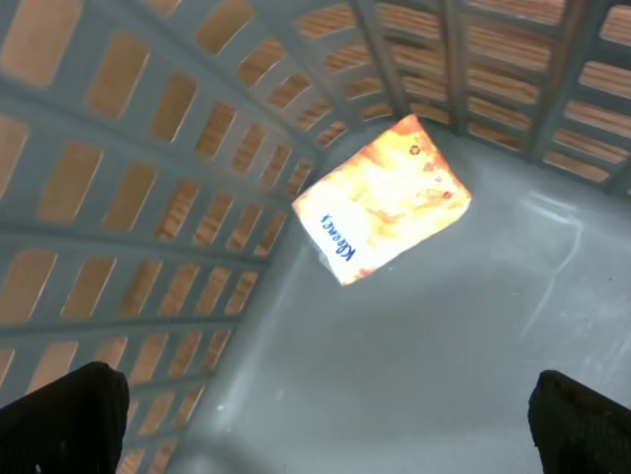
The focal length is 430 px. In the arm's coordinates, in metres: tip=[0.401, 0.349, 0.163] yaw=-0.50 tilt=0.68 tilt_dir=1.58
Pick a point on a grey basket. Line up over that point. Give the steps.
Grey basket: pixel (125, 125)
Spot straight below the gripper: (420, 334)
Offset right in the picture ≈ -0.069 m
Offset up in the picture ≈ 0.073 m
Picture right, in the arm's axes = (cos(yaw), sin(yaw)) = (cos(-0.50), sin(-0.50)) = (0.878, -0.479)
Picture up, in the arm's axes = (-sin(yaw), cos(yaw)) = (0.479, 0.878)
Move = offset right * picture right + offset up * picture up = -0.069 * (0.878, -0.479) + 0.073 * (0.479, 0.878) = (-0.026, 0.097) m
Target = tip + move = (0.401, 0.349) + (-0.026, 0.097) = (0.375, 0.446) m
Distance to move = sqrt((-0.026)^2 + 0.097^2) = 0.100 m
Lined up already (within 0.02 m)? 0.100 >= 0.02, so no
